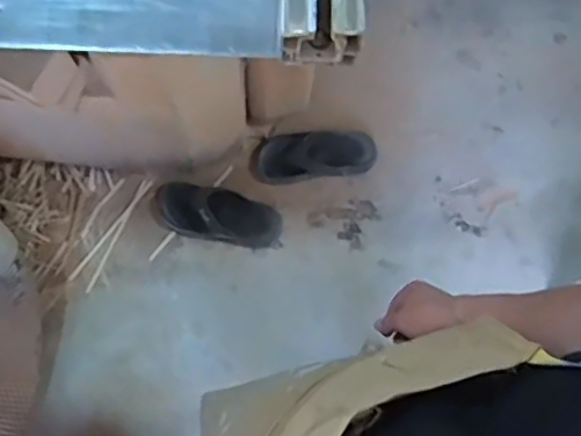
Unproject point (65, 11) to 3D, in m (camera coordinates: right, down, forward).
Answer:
(-0.234, -0.216, 0.697)

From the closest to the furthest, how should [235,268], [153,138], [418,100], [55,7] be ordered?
[55,7], [153,138], [235,268], [418,100]

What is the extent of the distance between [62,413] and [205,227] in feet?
1.646

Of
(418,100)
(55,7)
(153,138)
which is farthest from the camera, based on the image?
(418,100)

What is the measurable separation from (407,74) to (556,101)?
15.82 inches

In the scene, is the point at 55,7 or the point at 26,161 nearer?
the point at 55,7

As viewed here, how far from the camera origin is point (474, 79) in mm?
1730

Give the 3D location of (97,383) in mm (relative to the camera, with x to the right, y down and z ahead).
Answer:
(-411, 352, 1428)

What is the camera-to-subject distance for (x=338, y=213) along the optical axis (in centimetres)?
157.9

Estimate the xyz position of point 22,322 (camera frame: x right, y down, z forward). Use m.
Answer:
(-0.544, 0.213, 1.356)

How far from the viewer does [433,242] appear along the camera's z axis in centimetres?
159.8

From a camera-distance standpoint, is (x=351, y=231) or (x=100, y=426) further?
(x=351, y=231)

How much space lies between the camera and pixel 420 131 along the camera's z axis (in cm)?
167.0

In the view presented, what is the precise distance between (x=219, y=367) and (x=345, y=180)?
519 millimetres

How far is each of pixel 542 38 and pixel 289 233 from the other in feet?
2.835

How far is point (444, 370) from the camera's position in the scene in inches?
15.58

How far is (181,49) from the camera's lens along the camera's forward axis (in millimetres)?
693

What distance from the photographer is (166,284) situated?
1.505 metres

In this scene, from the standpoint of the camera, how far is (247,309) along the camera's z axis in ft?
4.940

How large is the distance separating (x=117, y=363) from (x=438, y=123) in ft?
3.124

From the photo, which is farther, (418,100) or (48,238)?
(418,100)

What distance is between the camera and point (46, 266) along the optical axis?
4.855 ft

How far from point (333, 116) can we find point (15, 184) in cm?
75.2
